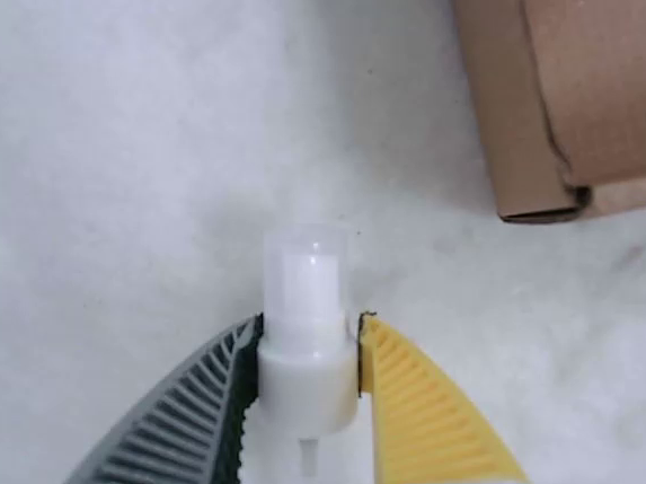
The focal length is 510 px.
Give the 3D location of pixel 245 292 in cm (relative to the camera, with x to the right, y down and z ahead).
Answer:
(-2.2, 1.4, 14.3)

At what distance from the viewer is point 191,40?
5.78 inches

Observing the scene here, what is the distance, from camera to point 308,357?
0.11m

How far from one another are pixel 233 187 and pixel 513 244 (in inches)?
3.07

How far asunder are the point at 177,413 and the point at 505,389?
0.09 m

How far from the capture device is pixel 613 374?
0.435ft

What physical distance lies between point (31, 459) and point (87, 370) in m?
0.03

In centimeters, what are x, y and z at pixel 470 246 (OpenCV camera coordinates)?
(4.0, 0.1, 13.7)

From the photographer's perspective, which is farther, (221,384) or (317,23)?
(317,23)

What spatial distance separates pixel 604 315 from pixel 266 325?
0.288 ft

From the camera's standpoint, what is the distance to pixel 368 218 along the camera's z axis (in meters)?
0.14

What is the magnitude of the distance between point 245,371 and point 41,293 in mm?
76

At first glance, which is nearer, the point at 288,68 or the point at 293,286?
the point at 293,286

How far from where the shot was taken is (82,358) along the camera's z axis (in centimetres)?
14.8

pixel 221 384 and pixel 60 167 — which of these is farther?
pixel 60 167

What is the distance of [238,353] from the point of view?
0.11 metres

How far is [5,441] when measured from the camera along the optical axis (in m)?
0.15

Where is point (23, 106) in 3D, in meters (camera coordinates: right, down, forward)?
(-0.089, -0.040, 0.152)

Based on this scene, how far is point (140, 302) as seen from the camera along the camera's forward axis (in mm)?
146

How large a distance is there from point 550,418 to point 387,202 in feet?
0.23

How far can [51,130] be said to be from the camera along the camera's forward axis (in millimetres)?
151
